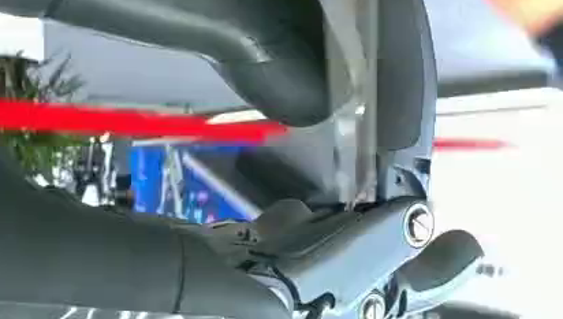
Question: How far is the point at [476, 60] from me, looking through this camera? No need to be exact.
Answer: Its depth is about 4.6 m.

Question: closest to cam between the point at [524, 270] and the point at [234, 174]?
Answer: The point at [234, 174] is closer to the camera.

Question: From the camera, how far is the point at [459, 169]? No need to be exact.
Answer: The depth is 5.3 m.

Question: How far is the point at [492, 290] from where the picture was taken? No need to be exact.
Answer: The point at [492, 290] sits about 5.1 m away.

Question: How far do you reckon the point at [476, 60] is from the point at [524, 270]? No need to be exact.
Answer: Best guess: 1.9 m.

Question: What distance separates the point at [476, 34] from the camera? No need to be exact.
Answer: That's 3.8 m.

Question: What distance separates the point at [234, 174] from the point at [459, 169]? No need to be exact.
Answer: About 4.5 m.

